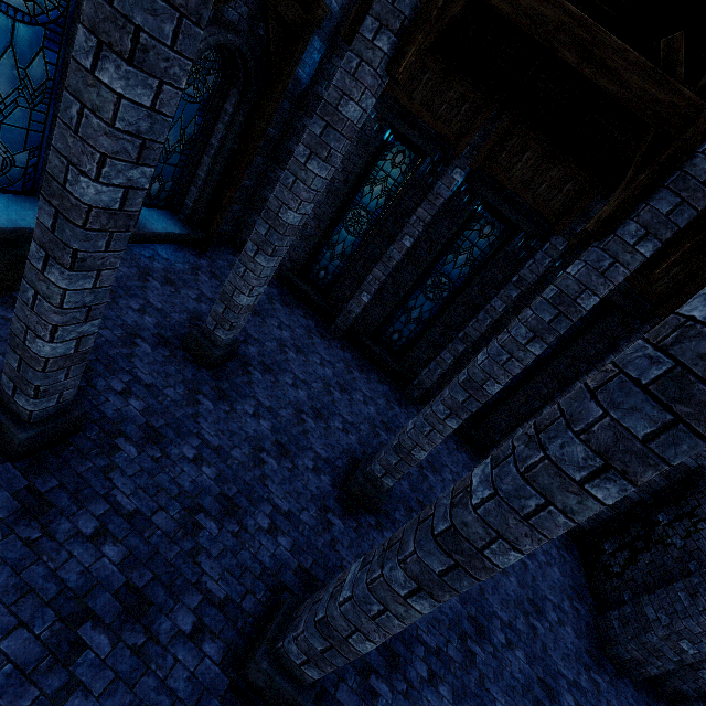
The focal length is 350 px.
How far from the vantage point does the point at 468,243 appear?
9.45 m

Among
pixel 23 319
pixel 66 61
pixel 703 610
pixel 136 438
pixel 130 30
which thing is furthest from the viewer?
pixel 703 610

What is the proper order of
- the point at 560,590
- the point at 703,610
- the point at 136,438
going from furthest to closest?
1. the point at 560,590
2. the point at 703,610
3. the point at 136,438

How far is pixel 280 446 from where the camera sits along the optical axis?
20.9 feet

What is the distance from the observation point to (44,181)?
2.70 m

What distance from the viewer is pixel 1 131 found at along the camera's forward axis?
5.30 metres

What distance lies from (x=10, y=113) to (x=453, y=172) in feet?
27.3

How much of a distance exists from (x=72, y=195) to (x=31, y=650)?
381 centimetres

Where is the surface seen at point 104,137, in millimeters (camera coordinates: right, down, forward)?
(-1716, -1488, 2436)

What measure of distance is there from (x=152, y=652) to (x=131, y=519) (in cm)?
137

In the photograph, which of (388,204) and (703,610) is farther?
(388,204)

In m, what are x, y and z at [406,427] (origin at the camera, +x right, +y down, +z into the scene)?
(0.91, 1.27, 6.02)

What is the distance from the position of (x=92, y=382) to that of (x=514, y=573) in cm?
889

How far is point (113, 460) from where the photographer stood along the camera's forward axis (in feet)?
14.9

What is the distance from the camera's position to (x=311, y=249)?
10680mm

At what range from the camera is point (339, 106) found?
4691mm

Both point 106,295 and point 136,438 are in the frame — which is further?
point 136,438

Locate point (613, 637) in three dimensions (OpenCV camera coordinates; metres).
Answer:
(5.56, 6.05, 7.52)

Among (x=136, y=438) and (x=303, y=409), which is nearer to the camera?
(x=136, y=438)

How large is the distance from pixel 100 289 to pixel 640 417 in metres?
4.23

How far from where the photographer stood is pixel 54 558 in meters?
3.54

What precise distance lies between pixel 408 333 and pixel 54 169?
9.01 meters

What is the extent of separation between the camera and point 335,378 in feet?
30.1
